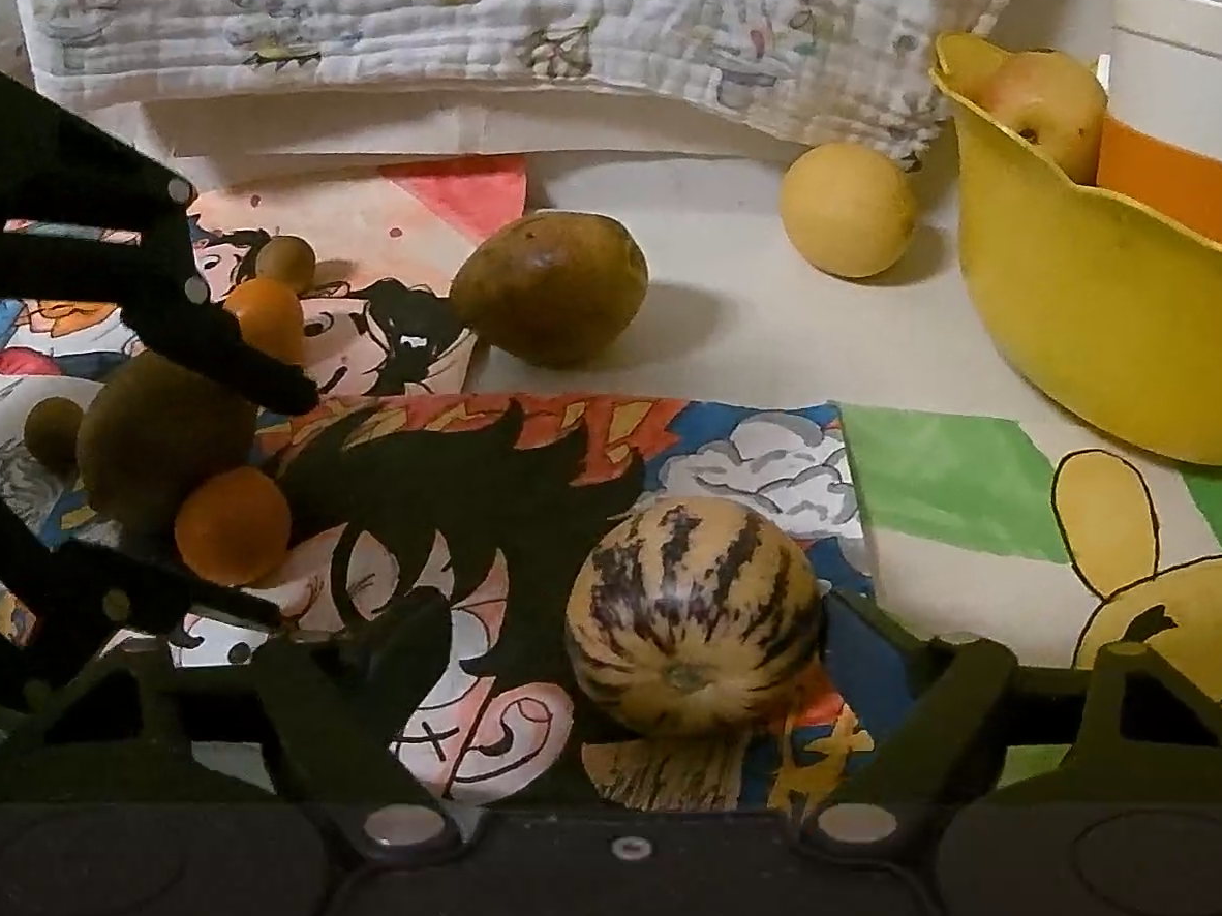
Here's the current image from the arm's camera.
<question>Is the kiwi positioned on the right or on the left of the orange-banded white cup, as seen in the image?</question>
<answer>left</answer>
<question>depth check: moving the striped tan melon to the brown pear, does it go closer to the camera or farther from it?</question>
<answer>farther</answer>
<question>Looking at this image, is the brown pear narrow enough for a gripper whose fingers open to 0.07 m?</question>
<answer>yep</answer>
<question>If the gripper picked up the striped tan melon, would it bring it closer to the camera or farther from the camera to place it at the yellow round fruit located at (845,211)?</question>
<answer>farther</answer>
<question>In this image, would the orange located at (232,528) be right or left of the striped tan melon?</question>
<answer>left</answer>
